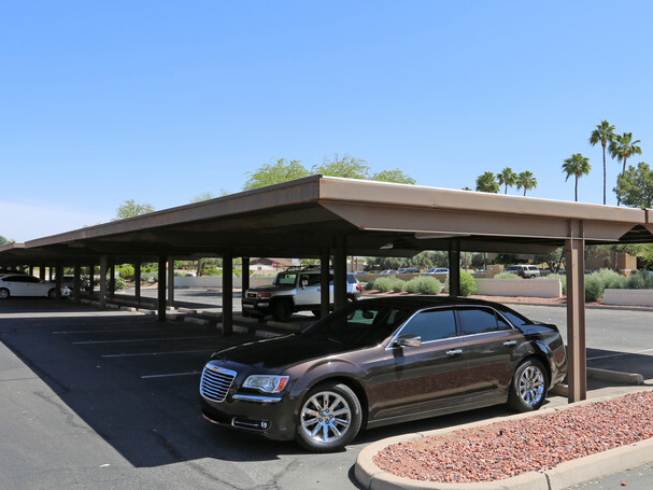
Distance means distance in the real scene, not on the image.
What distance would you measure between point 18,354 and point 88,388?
473 centimetres

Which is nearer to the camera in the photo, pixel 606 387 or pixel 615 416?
pixel 615 416

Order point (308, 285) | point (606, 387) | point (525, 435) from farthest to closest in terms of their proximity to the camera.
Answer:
point (308, 285) → point (606, 387) → point (525, 435)

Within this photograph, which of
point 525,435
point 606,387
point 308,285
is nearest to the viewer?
point 525,435

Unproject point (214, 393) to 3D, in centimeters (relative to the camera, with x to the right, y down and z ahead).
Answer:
(-118, 158, 683)

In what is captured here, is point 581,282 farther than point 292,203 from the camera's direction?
Yes

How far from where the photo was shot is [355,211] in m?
6.77

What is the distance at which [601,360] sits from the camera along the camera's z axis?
1271 centimetres

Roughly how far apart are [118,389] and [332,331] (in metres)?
4.12

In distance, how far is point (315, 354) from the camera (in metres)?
6.72

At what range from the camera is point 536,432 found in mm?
6442

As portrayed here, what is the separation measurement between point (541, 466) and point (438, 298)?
10.1 ft

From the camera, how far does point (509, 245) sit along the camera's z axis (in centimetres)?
1362

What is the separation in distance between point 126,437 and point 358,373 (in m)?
2.72

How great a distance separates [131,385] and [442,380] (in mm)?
5563

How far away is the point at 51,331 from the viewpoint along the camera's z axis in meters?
19.2

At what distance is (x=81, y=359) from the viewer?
44.2 feet

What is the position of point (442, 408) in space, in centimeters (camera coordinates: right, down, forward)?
(134, 188, 718)

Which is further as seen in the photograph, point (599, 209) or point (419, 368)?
point (599, 209)

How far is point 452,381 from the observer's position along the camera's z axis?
725 cm

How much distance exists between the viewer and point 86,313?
2664cm

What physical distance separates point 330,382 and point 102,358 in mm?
8537

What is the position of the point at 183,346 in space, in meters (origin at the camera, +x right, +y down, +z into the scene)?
(-3.48, 2.48, 15.83)
